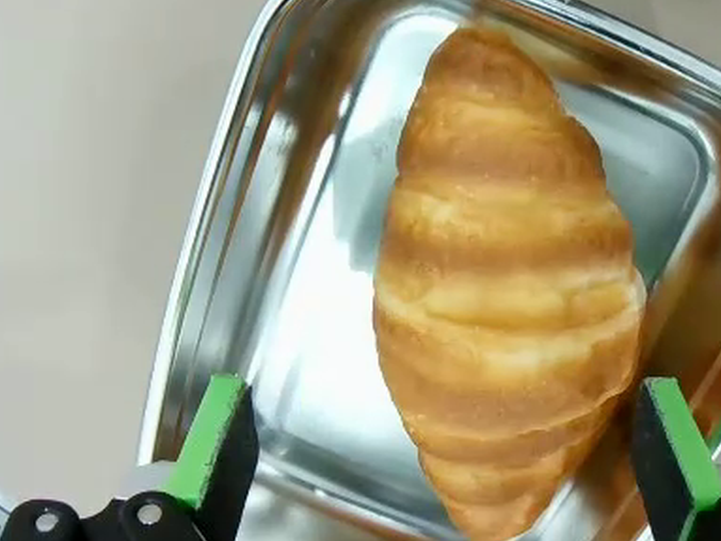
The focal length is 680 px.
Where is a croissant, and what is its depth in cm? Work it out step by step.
Pixel: (505, 274)
Edge pixels: (373, 312), (631, 248)
Size in the image = √((631 − 373)² + (312 − 248)²) = 266 px
True size ≈ 6.4 cm
Depth = focal length × true size ÷ size in the image = 680 × 6.4 ÷ 266 = 16.4 cm
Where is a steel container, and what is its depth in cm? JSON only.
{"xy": [249, 198], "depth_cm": 15.6}
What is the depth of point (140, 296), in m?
0.210
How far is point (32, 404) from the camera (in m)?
0.233
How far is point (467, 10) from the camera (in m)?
0.166
